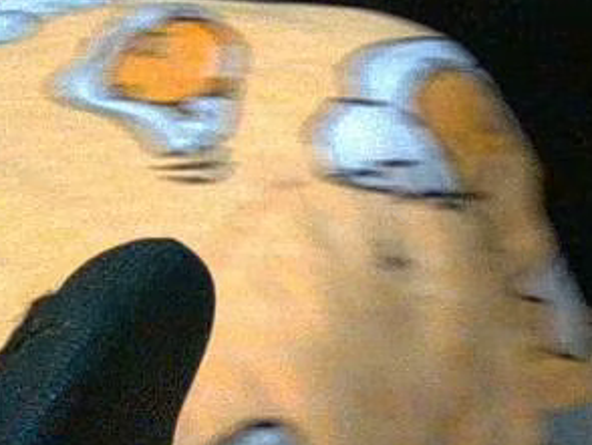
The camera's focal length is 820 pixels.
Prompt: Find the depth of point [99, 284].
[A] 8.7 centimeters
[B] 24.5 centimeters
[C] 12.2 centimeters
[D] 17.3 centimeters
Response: A

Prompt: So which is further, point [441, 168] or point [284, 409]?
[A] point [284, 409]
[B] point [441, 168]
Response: B

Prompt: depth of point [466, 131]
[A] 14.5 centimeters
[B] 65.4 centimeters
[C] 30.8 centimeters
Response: B

